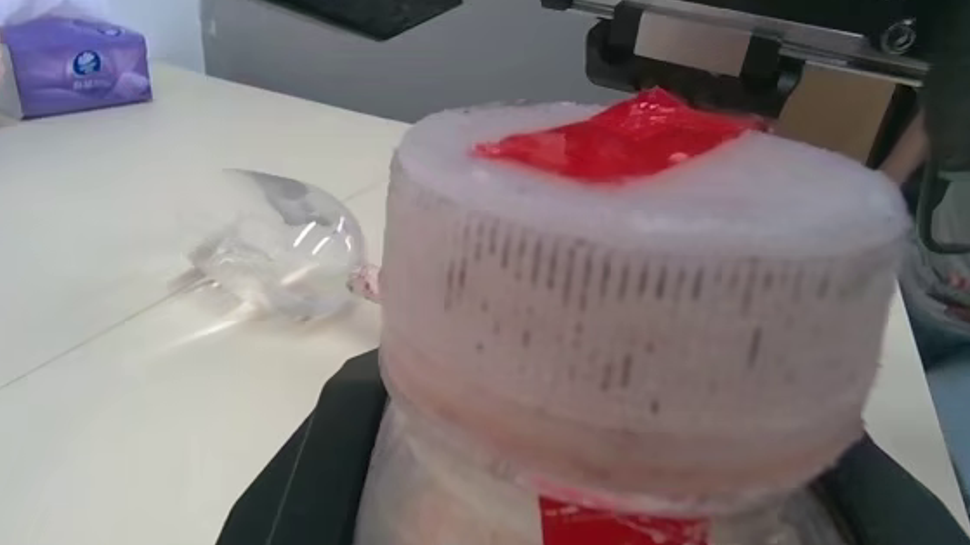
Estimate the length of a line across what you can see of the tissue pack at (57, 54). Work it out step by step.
True size ≈ 7.6 cm
Edge pixels: (52, 18), (65, 111)
Apparent size = √((65 − 52)² + (111 − 18)²) = 94 px
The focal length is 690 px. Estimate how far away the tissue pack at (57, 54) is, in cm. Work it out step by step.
Distance from the camera = focal length × true size ÷ apparent size = 690 × 7.6 ÷ 94 = 55.8 cm
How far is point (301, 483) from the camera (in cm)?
6.5
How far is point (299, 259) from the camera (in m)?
0.33
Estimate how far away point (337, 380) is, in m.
0.08
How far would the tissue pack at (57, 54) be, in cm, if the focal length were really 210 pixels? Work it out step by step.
Distance from the camera = focal length × true size ÷ apparent size = 210 × 7.6 ÷ 94 = 17.0 cm
